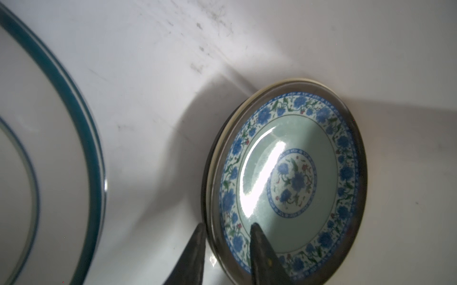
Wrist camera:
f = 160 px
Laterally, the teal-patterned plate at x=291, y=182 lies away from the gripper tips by 5.6 centimetres to the right.
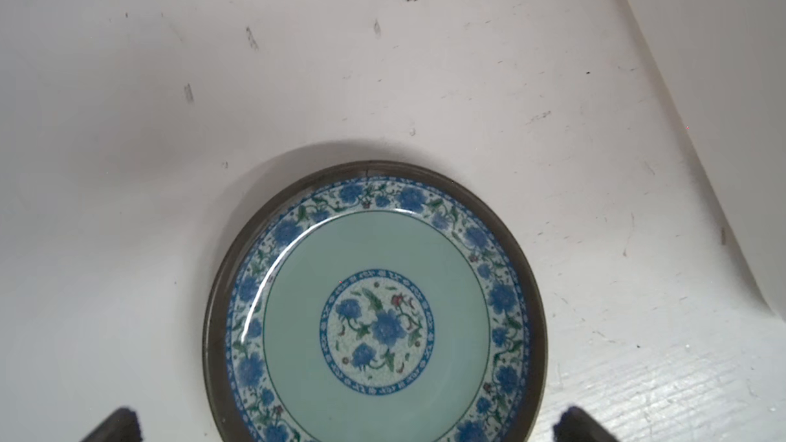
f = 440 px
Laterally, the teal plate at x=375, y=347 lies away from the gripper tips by 1.7 centimetres to the right.
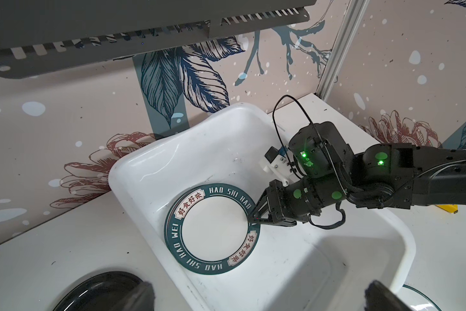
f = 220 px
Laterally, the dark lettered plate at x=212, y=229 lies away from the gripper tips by 9.0 centimetres to the left.
